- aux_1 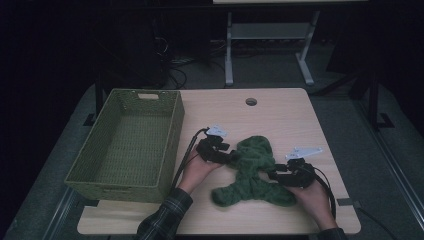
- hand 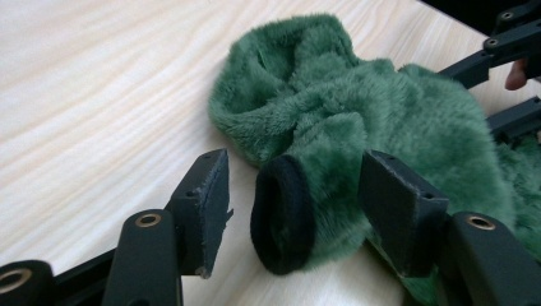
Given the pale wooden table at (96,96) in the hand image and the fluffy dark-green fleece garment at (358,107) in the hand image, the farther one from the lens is the pale wooden table.
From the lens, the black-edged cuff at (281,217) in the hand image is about 12 cm away.
